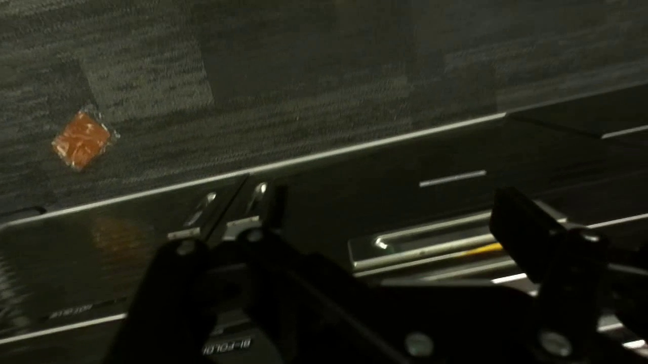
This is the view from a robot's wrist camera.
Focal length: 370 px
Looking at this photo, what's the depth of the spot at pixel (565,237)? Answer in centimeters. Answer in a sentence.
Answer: It's about 11.7 centimeters away.
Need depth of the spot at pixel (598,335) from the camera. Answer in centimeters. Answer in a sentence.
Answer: It's about 7.8 centimeters away.
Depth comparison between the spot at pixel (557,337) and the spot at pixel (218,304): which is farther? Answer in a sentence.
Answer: The spot at pixel (218,304) is further.
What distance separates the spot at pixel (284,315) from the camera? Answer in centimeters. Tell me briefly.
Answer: Close to 9.8 centimeters.
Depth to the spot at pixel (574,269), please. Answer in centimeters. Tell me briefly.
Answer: 9.2 centimeters.
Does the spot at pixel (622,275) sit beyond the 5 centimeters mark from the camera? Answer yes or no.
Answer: Yes.
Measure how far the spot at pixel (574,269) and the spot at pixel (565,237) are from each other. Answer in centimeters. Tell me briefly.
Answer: Somewhere around 2.9 centimeters.
